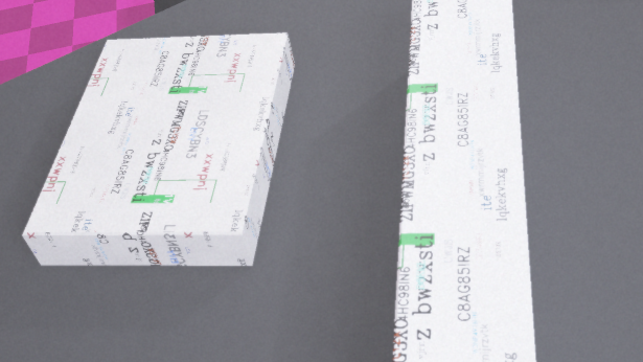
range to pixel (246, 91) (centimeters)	37.7
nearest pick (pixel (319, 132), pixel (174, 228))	pixel (174, 228)
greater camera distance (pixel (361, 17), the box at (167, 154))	pixel (361, 17)
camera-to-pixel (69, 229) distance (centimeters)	33.7
